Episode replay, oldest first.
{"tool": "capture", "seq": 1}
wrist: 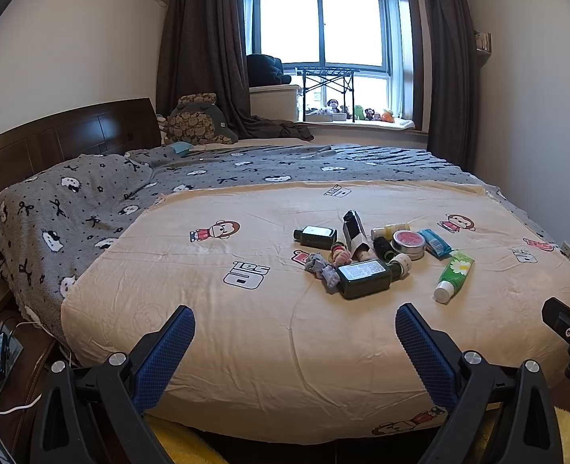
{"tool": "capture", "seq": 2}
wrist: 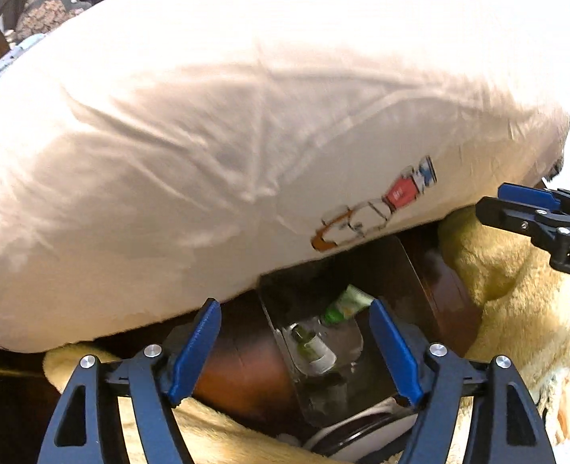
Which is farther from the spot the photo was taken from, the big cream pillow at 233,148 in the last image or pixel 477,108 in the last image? pixel 477,108 in the last image
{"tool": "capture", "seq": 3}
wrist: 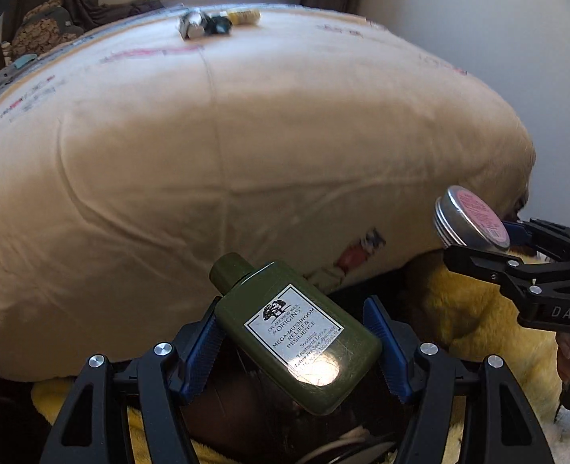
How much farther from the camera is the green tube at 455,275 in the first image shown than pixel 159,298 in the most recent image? 18.9 centimetres
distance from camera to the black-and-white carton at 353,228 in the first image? about 45.5 centimetres
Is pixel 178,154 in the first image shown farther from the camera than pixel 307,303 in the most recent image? yes
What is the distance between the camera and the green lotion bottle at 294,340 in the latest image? about 8.4 centimetres
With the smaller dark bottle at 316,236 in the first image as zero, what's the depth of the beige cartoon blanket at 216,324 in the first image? about -14.5 centimetres
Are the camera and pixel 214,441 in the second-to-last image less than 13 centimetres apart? no
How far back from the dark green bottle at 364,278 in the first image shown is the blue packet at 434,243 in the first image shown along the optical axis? about 7.5 centimetres
